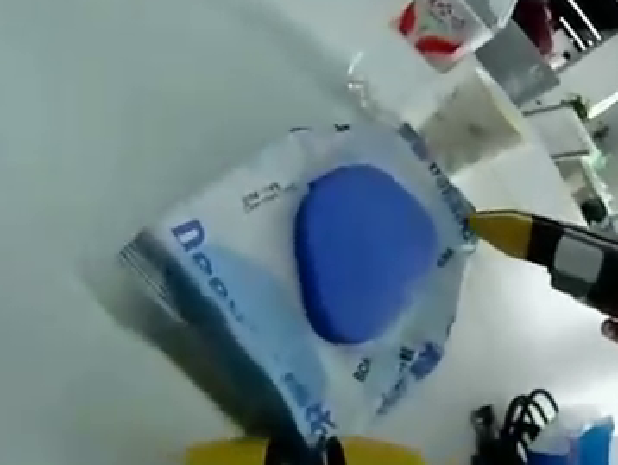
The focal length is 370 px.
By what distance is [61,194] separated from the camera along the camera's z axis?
11.1cm

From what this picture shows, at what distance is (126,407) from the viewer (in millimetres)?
93

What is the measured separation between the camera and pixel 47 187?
4.28 inches

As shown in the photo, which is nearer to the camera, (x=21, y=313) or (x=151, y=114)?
(x=21, y=313)

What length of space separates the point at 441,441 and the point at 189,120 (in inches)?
7.51

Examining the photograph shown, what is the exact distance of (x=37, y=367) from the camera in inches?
3.29

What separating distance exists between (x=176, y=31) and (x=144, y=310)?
0.513ft

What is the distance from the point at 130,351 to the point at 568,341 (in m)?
0.341

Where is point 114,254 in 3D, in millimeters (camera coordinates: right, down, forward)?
(-67, 7, 113)

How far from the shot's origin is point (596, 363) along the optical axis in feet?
0.949

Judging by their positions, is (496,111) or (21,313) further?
(496,111)

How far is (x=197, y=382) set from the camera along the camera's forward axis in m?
0.109

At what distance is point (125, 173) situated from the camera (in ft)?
0.419

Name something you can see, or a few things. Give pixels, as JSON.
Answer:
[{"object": "clear blue-printed wipes pack", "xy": [339, 267]}, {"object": "black cable", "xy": [503, 431]}]

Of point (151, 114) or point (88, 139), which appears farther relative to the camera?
point (151, 114)

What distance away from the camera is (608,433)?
0.134m

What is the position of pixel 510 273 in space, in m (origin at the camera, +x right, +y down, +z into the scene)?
(0.150, 0.029, 0.244)

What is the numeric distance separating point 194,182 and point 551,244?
0.208 metres
